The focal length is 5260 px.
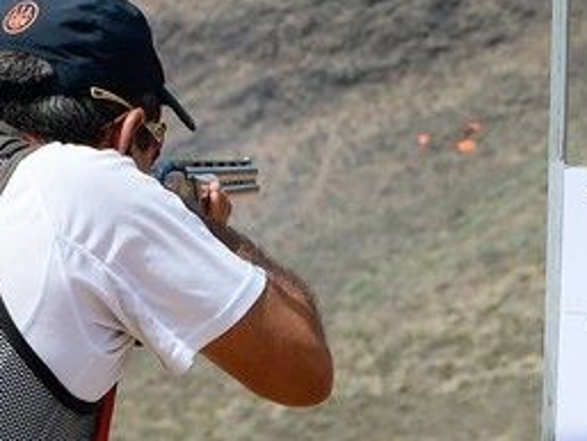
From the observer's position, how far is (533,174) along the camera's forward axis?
259ft

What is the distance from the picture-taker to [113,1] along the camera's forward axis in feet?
16.6

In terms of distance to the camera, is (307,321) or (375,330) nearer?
(307,321)

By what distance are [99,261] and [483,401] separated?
53.4 m

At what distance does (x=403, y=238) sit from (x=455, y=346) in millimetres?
15872

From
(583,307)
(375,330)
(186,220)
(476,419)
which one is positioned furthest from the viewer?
(375,330)

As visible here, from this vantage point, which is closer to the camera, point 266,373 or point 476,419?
point 266,373

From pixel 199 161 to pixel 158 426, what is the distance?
58856 millimetres

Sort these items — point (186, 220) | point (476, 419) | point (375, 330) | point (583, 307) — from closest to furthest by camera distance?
point (186, 220), point (583, 307), point (476, 419), point (375, 330)

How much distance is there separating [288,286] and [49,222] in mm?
344

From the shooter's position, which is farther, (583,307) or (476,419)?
(476,419)

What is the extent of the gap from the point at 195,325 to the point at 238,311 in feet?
0.14

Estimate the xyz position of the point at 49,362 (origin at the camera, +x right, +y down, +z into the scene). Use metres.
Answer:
(-0.22, 0.13, 4.68)

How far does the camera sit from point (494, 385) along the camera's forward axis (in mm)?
58855

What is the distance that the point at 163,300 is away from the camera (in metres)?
4.77

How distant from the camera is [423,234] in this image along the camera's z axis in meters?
78.1

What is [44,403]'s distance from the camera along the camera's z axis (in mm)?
4675

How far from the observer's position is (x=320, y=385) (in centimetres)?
496

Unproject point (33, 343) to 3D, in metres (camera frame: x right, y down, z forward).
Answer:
(-0.23, 0.11, 4.66)

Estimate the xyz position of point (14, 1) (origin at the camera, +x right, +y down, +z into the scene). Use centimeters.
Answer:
(-27, -21, 512)

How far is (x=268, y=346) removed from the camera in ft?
16.0

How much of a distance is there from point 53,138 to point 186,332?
1.14 ft

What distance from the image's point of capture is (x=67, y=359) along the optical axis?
4.70 metres
